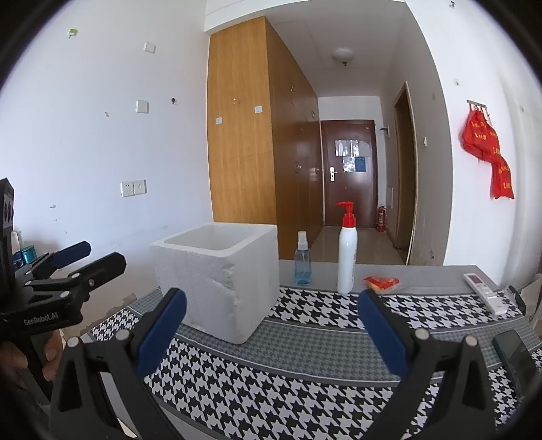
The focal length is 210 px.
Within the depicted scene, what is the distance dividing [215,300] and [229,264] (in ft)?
0.224

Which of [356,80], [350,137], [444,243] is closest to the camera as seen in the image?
[444,243]

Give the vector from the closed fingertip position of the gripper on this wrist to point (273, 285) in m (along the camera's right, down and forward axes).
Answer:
(0.004, 0.070, 0.263)

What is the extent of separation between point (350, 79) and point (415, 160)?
1827 mm

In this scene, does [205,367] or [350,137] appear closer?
[205,367]

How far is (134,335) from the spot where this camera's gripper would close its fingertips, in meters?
0.087

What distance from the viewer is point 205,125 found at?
151.1cm

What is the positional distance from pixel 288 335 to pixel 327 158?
145.95 inches

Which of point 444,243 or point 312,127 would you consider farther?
point 312,127

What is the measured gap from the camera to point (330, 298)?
0.408 m

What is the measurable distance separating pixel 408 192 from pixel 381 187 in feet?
3.768

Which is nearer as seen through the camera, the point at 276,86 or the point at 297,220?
the point at 276,86

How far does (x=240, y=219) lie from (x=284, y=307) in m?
1.307

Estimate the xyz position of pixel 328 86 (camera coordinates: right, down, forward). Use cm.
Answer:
(95.4, -238.8, 273.4)

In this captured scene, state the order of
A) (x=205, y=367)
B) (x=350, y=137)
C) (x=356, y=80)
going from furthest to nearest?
(x=350, y=137), (x=356, y=80), (x=205, y=367)

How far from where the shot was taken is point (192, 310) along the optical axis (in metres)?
0.310

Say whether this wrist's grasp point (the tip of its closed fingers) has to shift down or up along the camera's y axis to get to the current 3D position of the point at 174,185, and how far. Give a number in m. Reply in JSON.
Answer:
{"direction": "up", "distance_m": 0.347}

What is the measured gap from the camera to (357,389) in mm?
188

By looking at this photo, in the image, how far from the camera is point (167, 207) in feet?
4.144

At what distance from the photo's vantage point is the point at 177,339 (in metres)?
0.299

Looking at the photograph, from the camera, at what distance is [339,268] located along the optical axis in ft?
1.349

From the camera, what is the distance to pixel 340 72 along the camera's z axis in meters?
2.216

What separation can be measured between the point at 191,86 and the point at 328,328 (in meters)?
1.789

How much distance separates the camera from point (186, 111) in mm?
1299

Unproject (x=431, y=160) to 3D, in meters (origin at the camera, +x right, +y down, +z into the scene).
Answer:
(1.274, -0.552, 1.216)

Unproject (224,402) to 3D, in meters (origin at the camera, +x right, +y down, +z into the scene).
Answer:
(-0.057, 0.213, 0.186)

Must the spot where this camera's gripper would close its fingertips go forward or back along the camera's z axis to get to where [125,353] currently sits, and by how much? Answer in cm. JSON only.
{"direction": "back", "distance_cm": 7.8}
